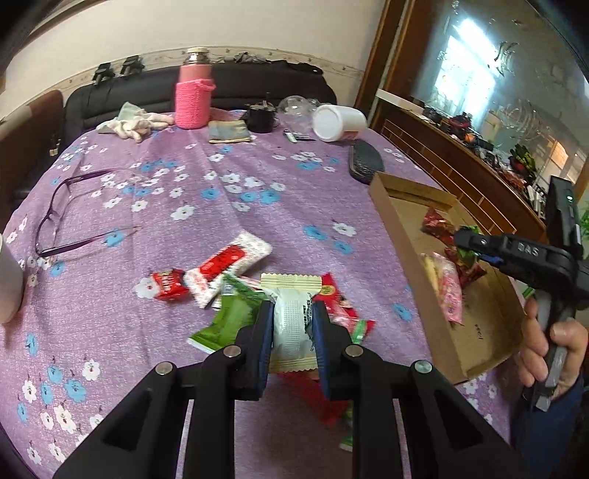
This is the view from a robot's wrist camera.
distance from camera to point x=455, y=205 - 0.36 metres
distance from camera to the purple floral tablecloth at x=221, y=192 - 0.26 metres
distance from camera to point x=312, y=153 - 0.40 metres
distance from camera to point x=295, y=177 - 0.32 metres
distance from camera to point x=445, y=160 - 0.81 metres
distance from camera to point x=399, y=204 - 0.34 metres
